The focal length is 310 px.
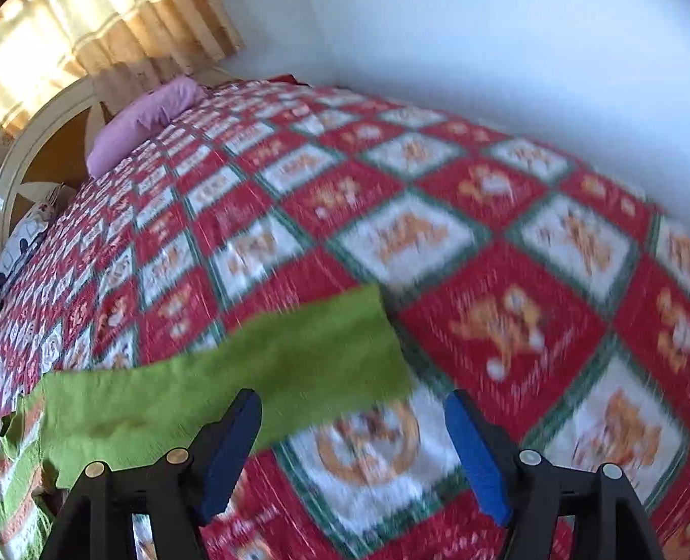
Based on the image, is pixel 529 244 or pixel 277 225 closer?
pixel 529 244

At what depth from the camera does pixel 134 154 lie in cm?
91.9

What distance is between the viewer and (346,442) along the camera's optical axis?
0.155m

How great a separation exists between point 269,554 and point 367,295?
17.4 cm

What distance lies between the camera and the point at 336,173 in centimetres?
34.5

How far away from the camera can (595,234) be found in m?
0.198

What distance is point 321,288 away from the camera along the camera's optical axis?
0.782 feet

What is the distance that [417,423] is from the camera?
0.152 m

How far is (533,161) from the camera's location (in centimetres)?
28.1

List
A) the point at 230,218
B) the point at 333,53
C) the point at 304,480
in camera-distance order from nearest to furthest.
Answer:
the point at 304,480
the point at 230,218
the point at 333,53

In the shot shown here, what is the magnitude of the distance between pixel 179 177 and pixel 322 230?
1.355ft

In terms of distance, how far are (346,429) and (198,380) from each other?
12.0 cm

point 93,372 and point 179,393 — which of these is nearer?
point 179,393

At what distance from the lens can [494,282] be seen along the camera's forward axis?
197 millimetres

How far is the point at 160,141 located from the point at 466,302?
42.45 inches

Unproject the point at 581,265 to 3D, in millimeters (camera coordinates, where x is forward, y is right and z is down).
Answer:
(185, 176, -16)

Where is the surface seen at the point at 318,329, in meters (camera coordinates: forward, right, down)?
(0.199, -0.017, 0.032)

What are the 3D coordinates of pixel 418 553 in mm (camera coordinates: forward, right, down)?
(105, 36, 133)

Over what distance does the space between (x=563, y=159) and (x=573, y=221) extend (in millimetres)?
121

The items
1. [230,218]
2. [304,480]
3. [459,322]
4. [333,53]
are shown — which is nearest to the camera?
[304,480]

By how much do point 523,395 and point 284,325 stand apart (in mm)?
158

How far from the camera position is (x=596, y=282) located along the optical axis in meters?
0.172
